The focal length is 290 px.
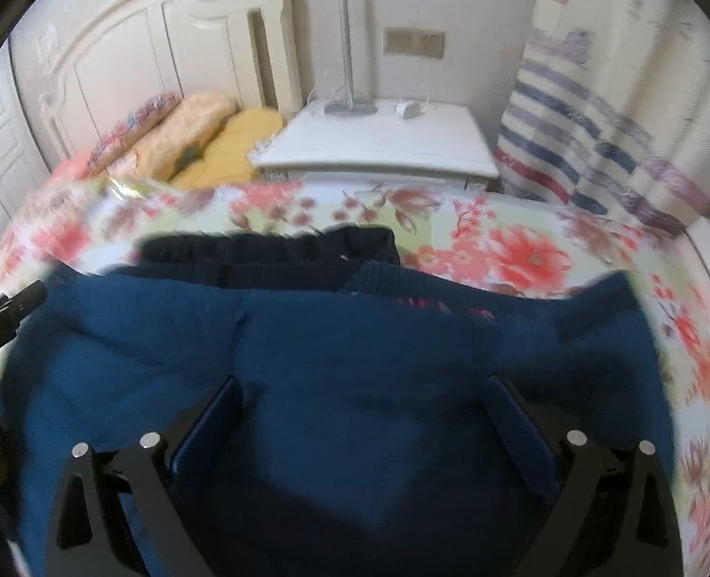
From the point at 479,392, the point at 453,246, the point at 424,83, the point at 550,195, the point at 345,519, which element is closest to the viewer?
the point at 345,519

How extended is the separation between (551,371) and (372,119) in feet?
2.450

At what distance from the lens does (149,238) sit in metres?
0.188

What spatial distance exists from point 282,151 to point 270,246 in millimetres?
521

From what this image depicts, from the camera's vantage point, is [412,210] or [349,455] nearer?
[349,455]

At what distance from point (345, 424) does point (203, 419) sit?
0.166ft

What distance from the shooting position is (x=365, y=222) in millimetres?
229

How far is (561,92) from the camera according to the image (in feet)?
1.274

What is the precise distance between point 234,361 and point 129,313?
0.061m

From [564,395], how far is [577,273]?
144 millimetres

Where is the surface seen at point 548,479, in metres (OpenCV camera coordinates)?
(0.052, 0.051, 0.054)

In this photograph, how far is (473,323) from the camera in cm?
11.8

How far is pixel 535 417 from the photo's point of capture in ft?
0.239

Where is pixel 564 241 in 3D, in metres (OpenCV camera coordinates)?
(0.187, -0.043, 0.211)

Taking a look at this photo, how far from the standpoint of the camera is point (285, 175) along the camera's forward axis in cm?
62.1

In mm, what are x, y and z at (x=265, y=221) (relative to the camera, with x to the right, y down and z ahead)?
(-76, -56, 237)

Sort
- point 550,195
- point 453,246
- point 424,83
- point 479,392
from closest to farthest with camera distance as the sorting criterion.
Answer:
1. point 479,392
2. point 453,246
3. point 550,195
4. point 424,83

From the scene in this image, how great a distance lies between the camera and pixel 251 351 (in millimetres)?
115

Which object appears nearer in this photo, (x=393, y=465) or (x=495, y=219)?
(x=393, y=465)

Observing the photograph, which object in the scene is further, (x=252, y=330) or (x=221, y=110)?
(x=221, y=110)

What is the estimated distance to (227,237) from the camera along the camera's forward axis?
0.202m

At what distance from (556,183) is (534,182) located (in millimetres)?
56

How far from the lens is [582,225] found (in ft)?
0.733
